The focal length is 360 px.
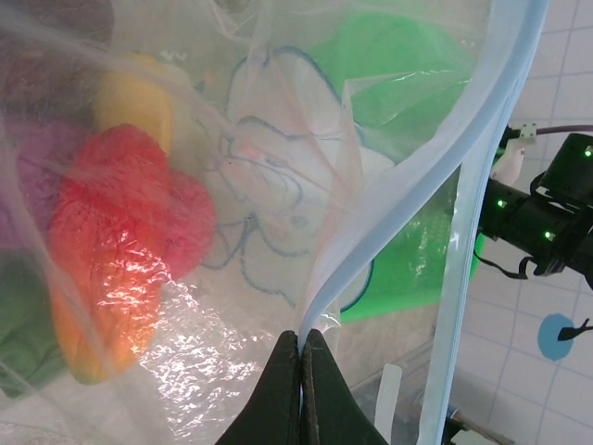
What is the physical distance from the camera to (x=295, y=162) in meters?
0.34

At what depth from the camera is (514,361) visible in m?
0.67

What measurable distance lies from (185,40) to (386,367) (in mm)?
541

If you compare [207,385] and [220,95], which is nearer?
[220,95]

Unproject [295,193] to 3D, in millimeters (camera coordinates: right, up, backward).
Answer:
(0, 29, -337)

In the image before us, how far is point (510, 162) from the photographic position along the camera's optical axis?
427 millimetres

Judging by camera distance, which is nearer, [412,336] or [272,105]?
[272,105]

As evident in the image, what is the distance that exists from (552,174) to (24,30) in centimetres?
43.2

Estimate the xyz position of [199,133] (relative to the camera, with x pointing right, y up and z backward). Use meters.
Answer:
(-0.076, 0.071, -0.286)

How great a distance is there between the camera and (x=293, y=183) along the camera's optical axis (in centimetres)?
33.5

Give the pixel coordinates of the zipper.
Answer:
[504,92]

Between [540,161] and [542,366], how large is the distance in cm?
36.3

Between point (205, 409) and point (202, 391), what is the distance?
0.02 metres

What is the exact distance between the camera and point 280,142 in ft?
1.08

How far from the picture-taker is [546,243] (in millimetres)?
342

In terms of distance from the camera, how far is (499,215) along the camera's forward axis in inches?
15.00

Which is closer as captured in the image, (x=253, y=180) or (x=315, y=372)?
(x=315, y=372)

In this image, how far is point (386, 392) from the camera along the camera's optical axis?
57.9cm
